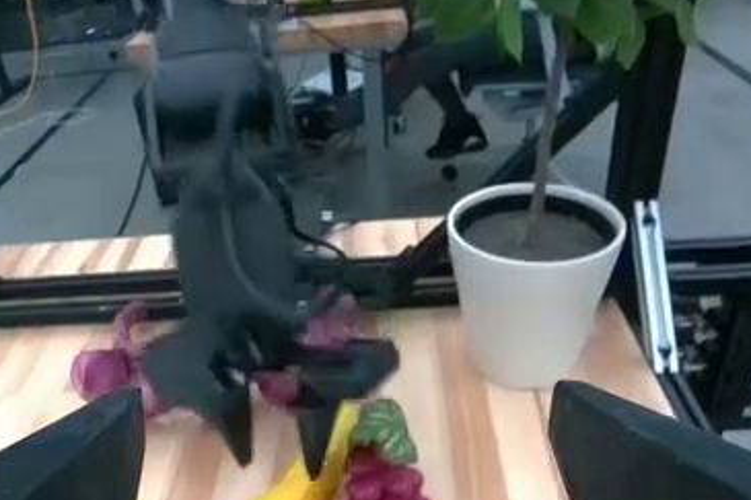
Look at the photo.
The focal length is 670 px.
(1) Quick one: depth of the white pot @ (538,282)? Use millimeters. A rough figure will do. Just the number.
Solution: 490
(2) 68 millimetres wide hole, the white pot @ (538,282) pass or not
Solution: No.
